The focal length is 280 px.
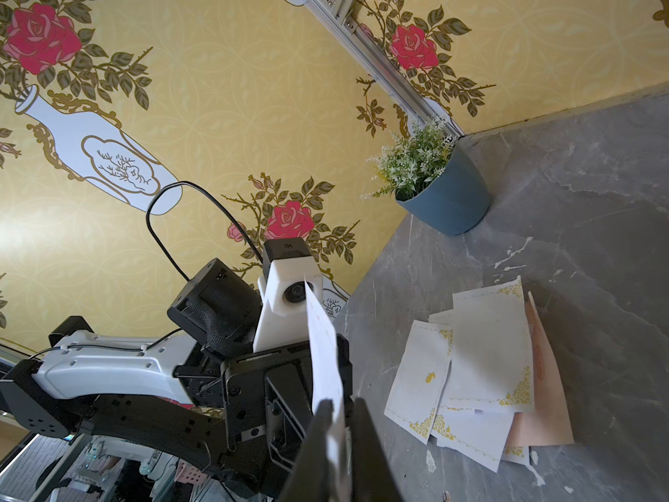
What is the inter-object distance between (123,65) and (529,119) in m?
0.839

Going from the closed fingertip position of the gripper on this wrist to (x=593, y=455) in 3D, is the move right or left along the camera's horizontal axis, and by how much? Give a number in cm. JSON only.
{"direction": "right", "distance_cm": 20.9}

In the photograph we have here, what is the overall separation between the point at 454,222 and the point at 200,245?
57.8 centimetres

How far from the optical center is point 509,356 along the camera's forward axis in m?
0.307

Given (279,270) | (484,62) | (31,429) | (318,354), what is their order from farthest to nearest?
(484,62)
(31,429)
(279,270)
(318,354)

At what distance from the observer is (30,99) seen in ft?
1.890

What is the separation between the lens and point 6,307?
639mm

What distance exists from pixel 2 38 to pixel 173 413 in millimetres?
741

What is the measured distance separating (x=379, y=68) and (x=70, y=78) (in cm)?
66.8

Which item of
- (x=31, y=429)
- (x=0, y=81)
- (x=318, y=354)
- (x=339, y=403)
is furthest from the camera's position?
(x=0, y=81)

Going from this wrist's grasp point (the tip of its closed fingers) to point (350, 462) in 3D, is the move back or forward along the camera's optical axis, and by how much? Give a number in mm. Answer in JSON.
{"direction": "back", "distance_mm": 26}

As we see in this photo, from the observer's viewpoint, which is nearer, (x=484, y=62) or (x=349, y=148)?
(x=484, y=62)

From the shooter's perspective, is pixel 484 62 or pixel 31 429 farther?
pixel 484 62

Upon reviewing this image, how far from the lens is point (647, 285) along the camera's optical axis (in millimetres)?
260

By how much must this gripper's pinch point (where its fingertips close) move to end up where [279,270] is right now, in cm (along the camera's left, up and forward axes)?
(3.7, 3.9, 9.1)

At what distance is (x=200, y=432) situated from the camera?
0.436m

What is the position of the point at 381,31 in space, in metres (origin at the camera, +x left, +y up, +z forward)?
(-0.107, 0.462, 0.640)

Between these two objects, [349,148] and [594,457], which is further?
[349,148]

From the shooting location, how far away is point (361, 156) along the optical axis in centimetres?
74.1

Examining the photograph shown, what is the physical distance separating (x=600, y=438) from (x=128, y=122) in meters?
0.873

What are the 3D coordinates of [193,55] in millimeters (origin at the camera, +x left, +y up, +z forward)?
(310, 400, 622)

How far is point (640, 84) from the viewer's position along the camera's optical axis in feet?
1.275

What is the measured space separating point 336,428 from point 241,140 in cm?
70.2

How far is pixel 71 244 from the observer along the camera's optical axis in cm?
64.0

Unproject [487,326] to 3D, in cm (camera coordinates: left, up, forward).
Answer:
(-19.1, -8.7, 35.2)

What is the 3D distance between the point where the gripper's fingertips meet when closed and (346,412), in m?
0.004

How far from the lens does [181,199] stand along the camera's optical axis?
2.198 feet
